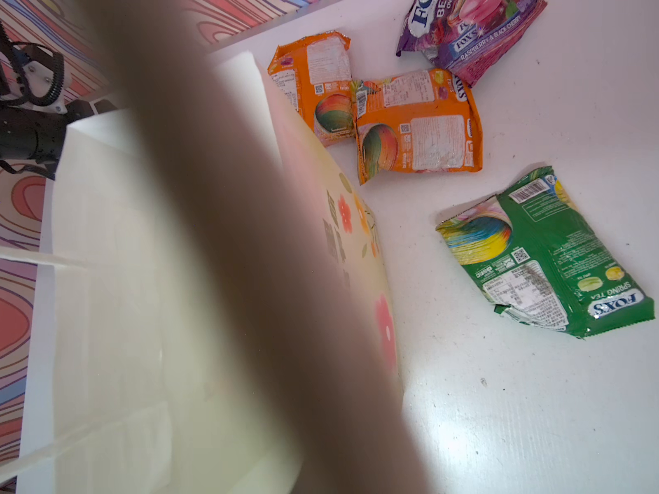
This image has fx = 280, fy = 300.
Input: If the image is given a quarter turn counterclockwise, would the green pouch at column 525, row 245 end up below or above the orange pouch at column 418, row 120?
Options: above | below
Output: above
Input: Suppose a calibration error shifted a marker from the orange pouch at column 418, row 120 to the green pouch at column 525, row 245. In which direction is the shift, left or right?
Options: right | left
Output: right
